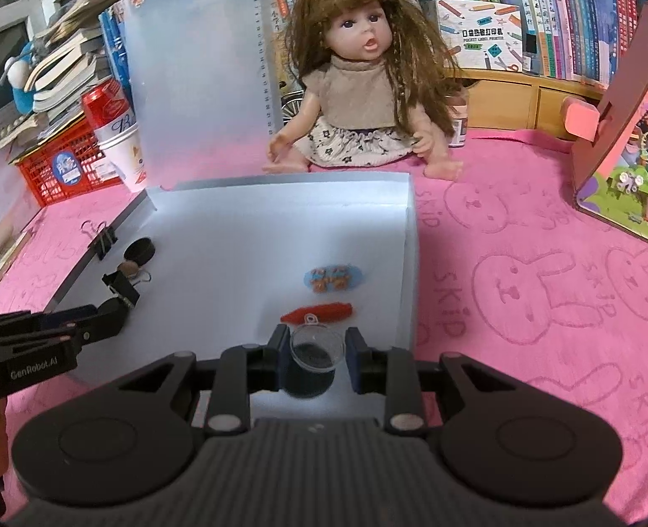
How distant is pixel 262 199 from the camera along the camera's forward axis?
290 mm

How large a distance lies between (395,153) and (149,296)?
0.283 meters

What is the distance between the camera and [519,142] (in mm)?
335

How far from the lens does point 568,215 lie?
9.07 inches

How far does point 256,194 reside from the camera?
29.1cm

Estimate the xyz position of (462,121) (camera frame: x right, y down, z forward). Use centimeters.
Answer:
(16.3, -16.5, 31.3)

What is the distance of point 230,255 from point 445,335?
0.585 ft

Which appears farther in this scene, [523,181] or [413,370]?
[523,181]

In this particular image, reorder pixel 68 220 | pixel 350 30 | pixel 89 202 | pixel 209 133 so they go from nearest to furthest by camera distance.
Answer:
pixel 350 30, pixel 209 133, pixel 68 220, pixel 89 202

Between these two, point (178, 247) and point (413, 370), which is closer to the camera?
point (413, 370)

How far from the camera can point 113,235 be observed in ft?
0.912

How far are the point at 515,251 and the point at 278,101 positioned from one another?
29.3cm

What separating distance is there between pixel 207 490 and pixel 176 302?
0.215 m

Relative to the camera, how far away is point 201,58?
0.311 m

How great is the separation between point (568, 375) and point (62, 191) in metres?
0.824

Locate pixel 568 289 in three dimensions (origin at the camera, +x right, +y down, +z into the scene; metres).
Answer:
(0.182, 0.020, 0.180)

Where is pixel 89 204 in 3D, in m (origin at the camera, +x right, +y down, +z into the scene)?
(-0.413, -0.103, 0.430)

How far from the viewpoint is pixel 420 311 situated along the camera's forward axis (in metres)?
0.195

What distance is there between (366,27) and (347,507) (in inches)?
12.76

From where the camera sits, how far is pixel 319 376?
0.164 meters

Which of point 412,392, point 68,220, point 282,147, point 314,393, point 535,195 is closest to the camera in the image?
point 412,392

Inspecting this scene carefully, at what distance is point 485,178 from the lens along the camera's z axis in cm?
28.8

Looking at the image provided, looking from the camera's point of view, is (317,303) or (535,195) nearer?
(317,303)
